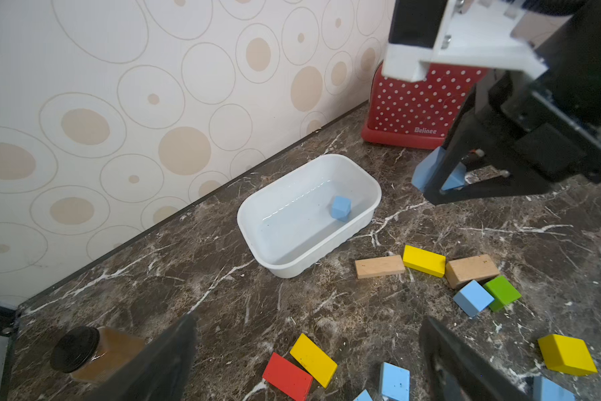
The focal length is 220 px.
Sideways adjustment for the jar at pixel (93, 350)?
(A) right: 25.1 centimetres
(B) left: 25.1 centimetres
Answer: (B)
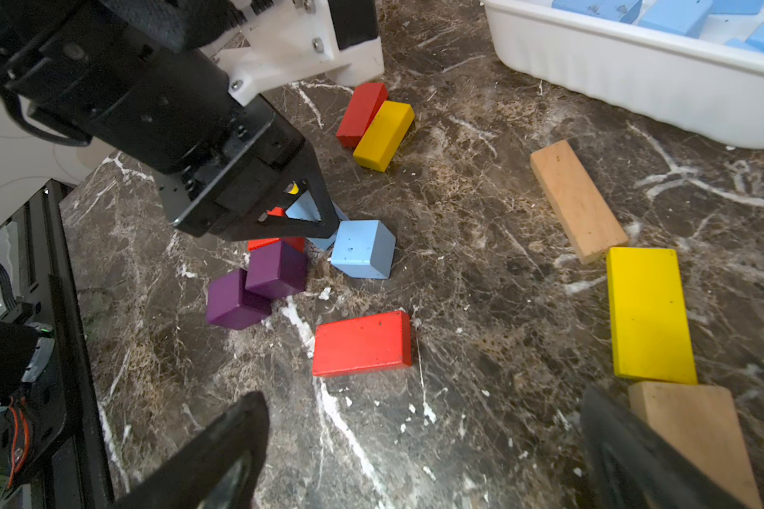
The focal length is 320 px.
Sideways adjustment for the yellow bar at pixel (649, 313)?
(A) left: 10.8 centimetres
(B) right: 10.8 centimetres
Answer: (B)
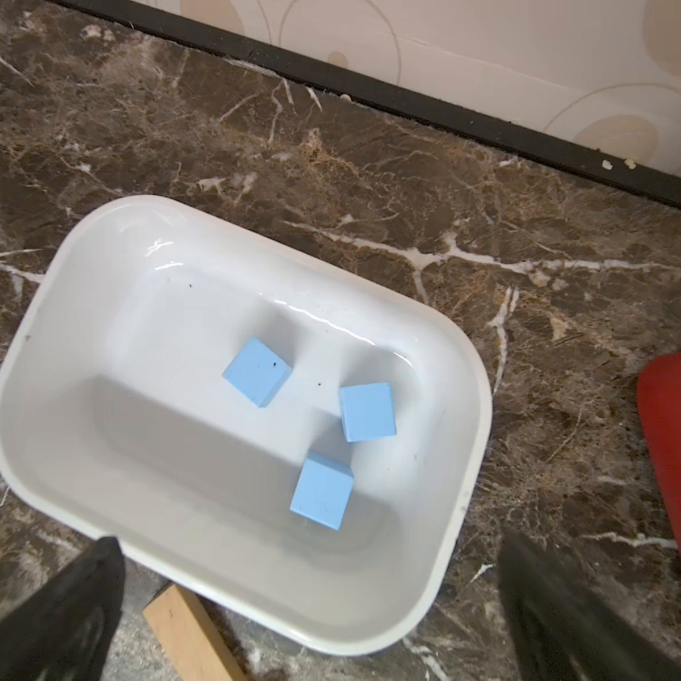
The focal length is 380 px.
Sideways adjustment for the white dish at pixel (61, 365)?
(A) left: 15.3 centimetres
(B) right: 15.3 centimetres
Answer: (A)
